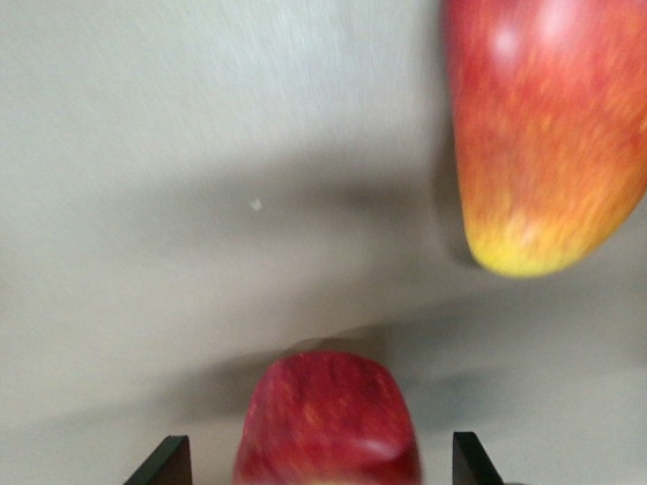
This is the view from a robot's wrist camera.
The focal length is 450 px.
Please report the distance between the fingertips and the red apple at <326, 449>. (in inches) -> 1.3 inches
